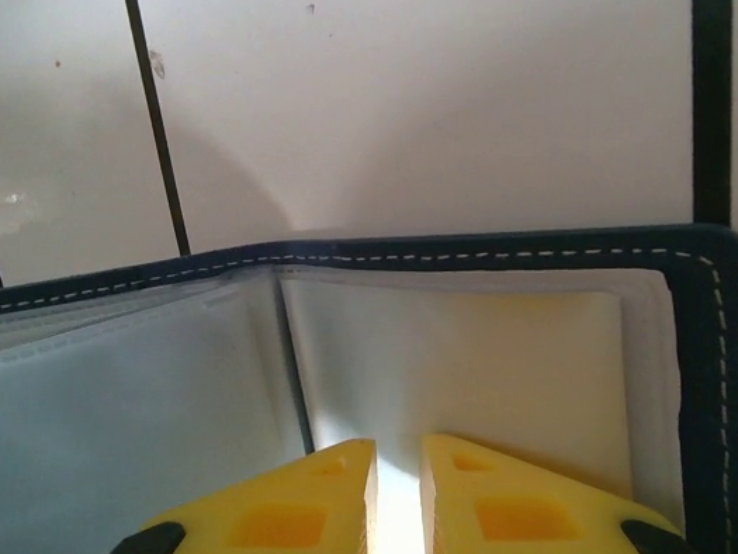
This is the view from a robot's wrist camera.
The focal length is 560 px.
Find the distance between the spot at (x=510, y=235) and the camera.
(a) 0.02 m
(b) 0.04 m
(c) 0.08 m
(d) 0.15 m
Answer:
c
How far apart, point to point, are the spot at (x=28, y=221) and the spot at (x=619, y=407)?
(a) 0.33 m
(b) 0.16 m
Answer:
b
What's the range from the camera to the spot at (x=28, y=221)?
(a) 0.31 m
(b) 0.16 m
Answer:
b
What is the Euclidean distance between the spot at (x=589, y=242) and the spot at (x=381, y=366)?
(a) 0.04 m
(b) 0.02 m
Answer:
a
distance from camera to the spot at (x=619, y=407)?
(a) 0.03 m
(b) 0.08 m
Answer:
b
